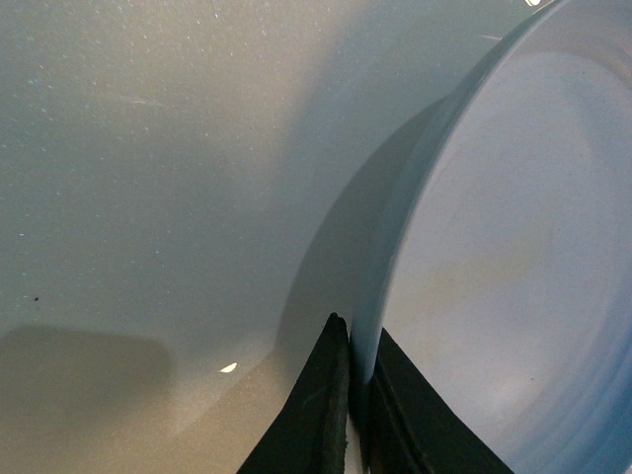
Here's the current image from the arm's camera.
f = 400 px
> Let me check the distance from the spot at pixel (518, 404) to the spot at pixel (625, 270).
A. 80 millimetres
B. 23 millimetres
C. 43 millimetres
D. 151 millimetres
A
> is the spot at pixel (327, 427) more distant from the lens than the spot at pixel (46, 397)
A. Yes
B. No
B
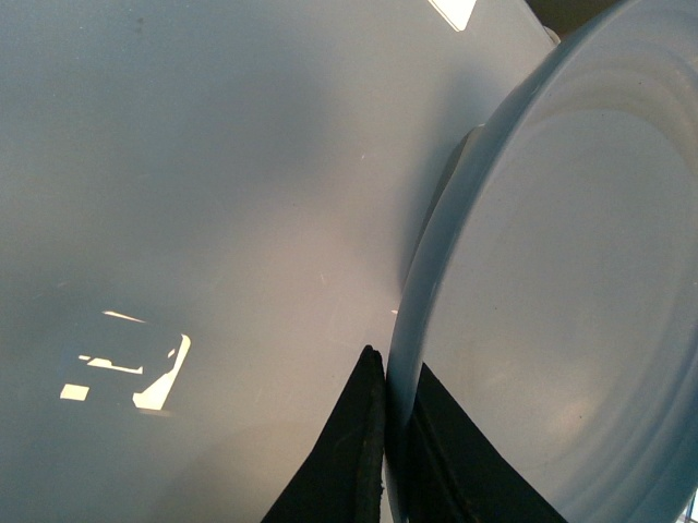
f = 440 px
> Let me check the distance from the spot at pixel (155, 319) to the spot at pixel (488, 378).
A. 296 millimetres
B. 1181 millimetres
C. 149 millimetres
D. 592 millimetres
A
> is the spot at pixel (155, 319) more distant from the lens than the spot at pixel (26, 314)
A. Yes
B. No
A
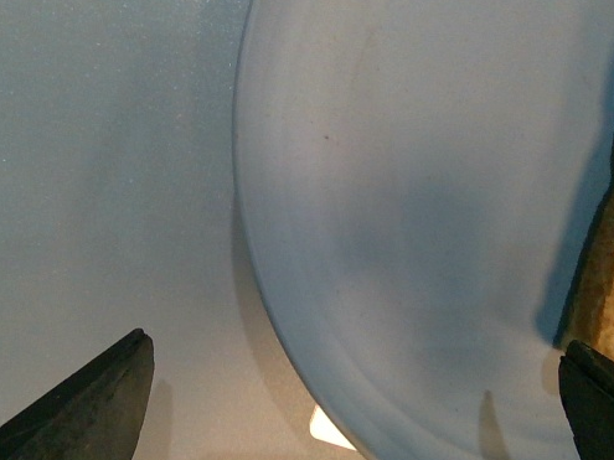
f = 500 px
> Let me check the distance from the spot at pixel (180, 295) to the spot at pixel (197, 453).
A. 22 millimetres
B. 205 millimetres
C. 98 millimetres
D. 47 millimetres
D
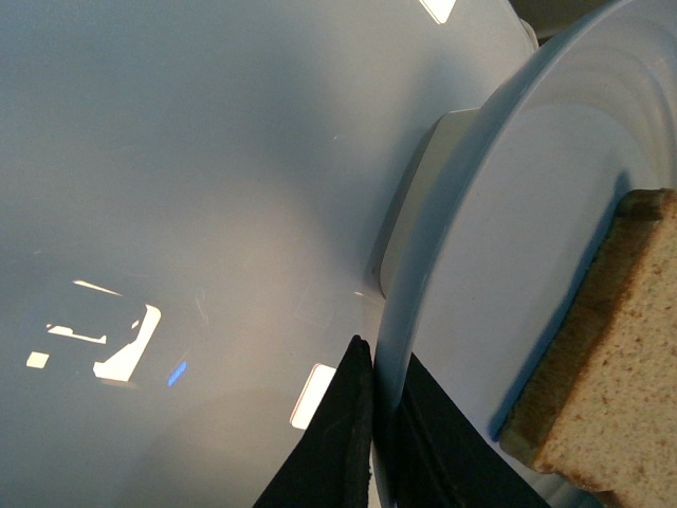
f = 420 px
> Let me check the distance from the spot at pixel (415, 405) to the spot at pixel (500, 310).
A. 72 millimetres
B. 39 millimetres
A
